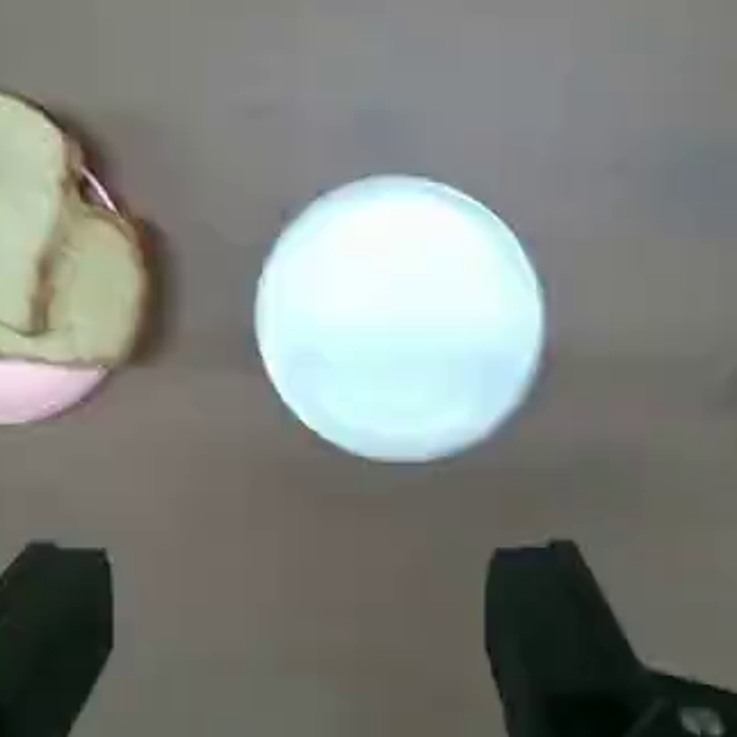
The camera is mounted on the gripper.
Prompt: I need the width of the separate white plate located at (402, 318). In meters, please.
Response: 0.186

